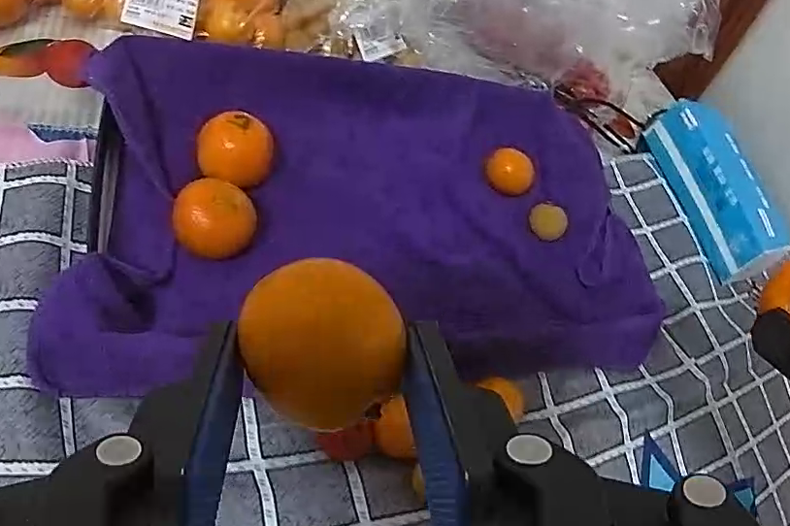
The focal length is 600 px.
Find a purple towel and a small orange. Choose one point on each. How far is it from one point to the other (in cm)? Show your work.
Purple towel: at (377, 180), depth ≈ 37.2 cm
Small orange: at (214, 214), depth ≈ 28.6 cm
Offset in the image plane ≈ 8.8 cm
Depth offset = 37.2 − 28.6 = 8.6 cm
Distance = √(offset in the image plane² + depth offset²) = √(8.8² + 8.6²) = 12.3 cm
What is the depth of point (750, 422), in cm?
32.1
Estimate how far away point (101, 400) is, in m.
0.243
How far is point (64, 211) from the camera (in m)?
0.293
